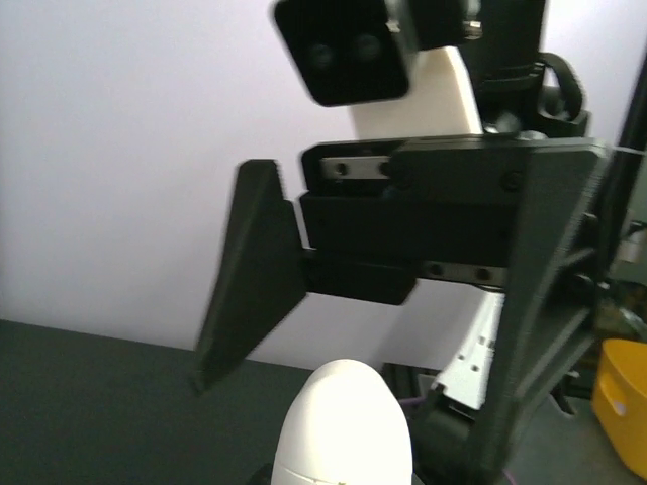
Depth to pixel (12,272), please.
Pixel (12,272) appears at a camera distance of 78.3 centimeters.
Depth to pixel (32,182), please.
Pixel (32,182) appears at a camera distance of 73.5 centimeters.
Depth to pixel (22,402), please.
Pixel (22,402) appears at a camera distance of 57.0 centimeters.
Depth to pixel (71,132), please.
Pixel (71,132) appears at a camera distance of 70.8 centimeters.
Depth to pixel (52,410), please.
Pixel (52,410) appears at a camera distance of 56.3 centimeters.
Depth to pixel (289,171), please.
Pixel (289,171) appears at a camera distance of 69.9 centimeters.
